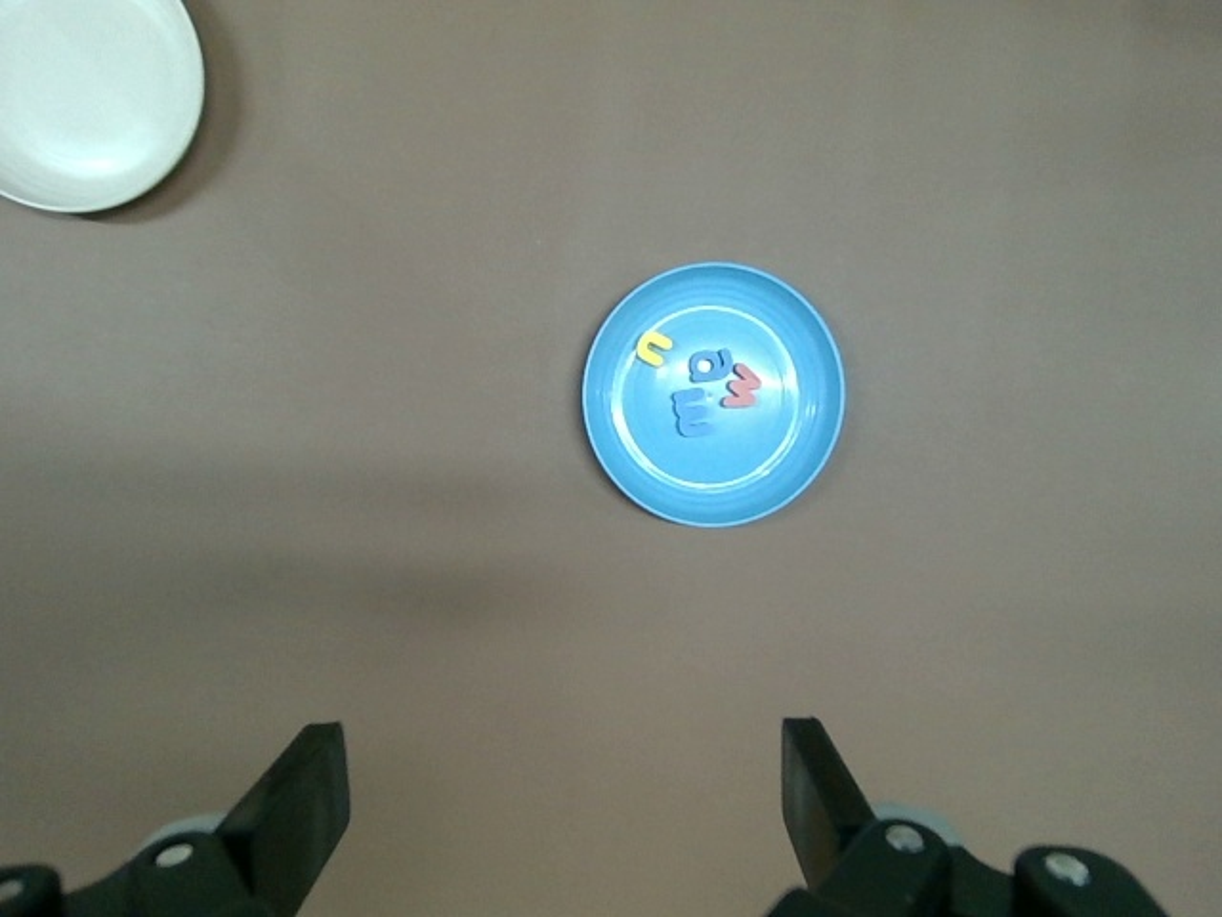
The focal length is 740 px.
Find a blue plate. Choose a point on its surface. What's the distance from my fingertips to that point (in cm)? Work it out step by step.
Where the fingertips would meet: at (566, 730), depth ≈ 16.4 cm
Blue plate: at (715, 373), depth ≈ 57.0 cm
Forward = object depth - fingertip depth = 57.0 - 16.4 = 40.6 cm
Right of the fingertips ≈ 8.8 cm
Down from the fingertips ≈ -12.8 cm
Distance = √(forward² + right² + down²) = √(40.6² + 8.8² + (-12.8)²) = 43.5 cm
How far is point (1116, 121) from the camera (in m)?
0.570
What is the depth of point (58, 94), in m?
0.542
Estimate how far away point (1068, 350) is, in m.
0.583
